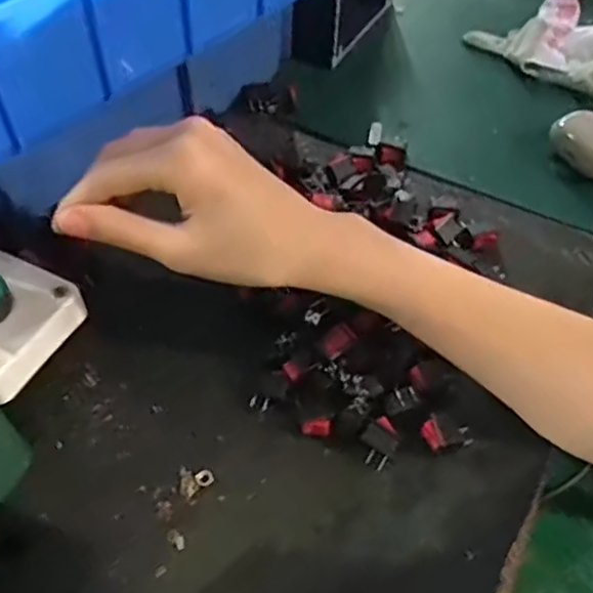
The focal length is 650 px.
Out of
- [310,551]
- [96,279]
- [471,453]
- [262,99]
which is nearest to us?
[310,551]

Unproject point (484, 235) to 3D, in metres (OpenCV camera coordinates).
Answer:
(0.121, -0.039, 0.413)

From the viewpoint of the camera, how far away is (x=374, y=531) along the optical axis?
316mm

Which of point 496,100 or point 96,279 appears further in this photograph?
point 496,100

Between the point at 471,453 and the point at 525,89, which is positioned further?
the point at 525,89

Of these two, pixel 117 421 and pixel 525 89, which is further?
pixel 525 89

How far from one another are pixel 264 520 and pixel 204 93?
29.3cm

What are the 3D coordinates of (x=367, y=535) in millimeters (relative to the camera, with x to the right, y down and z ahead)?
(35, 119, 314)

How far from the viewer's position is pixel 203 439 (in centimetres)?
34.3

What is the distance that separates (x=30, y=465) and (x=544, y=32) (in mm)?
490

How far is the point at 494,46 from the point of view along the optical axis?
54.7cm

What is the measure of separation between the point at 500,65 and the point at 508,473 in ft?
1.148

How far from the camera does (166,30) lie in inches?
13.84

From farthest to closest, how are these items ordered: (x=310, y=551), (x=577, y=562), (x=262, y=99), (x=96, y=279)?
(x=577, y=562) → (x=262, y=99) → (x=96, y=279) → (x=310, y=551)

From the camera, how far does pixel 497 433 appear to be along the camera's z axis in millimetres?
342

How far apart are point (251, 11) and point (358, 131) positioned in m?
0.128

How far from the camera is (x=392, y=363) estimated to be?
35.6 cm

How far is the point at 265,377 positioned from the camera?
356 mm

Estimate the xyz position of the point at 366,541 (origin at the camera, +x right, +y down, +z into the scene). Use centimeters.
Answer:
(3.4, 12.1, 31.3)

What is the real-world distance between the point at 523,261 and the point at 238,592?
0.284 metres

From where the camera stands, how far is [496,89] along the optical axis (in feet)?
1.694

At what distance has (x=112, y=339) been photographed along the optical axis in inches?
15.01

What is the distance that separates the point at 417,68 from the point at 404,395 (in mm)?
315
